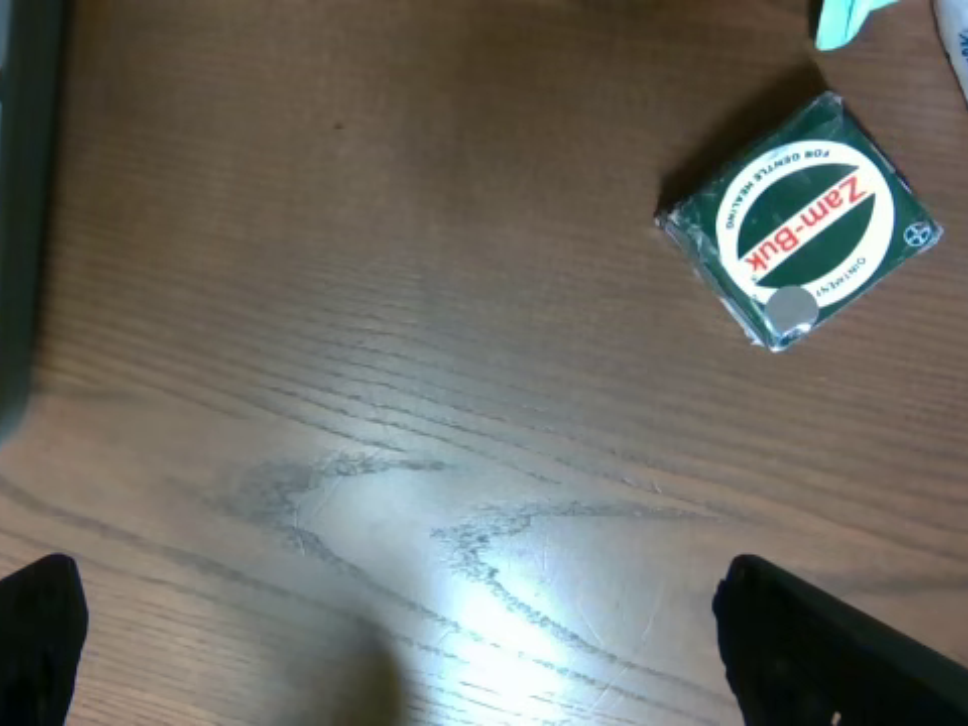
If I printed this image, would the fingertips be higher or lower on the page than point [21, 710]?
Higher
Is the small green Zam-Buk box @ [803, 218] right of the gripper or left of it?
Right
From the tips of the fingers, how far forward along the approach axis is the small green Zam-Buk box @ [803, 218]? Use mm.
~146 mm
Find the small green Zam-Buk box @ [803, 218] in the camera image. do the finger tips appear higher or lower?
Lower
